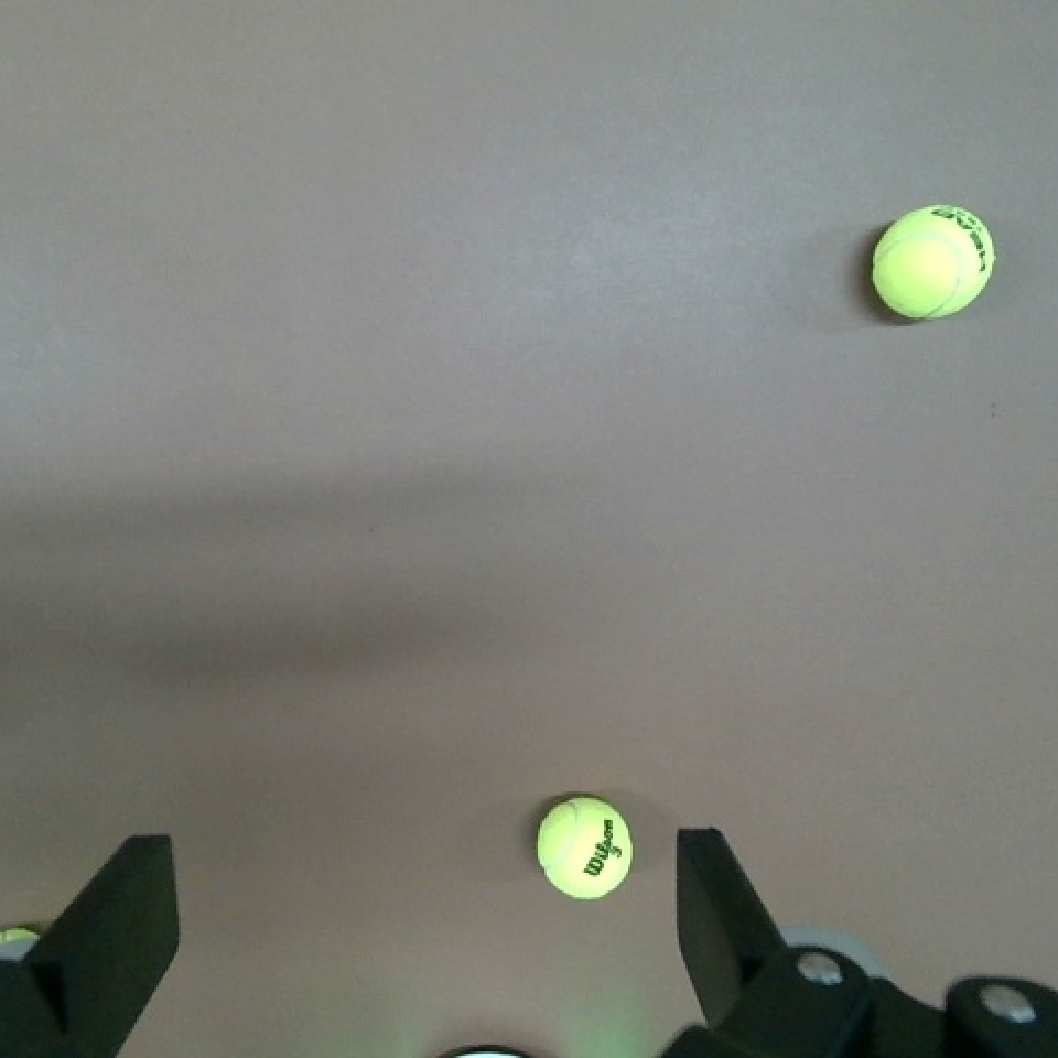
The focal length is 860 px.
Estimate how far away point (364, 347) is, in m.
0.58
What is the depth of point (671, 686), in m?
0.62
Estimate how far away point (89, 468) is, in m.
0.60
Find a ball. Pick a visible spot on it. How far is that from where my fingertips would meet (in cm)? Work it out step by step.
Where the fingertips would meet: at (427, 843), depth ≈ 16.4 cm
Ball: at (935, 254), depth ≈ 50.1 cm
Ahead = object depth − fingertip depth = 50.1 − 16.4 = 33.7 cm
Right of the fingertips ≈ 27.9 cm
Down from the fingertips ≈ -22.5 cm
Distance = √(ahead² + right² + down²) = √(33.7² + 27.9² + (-22.5)²) = 49.2 cm
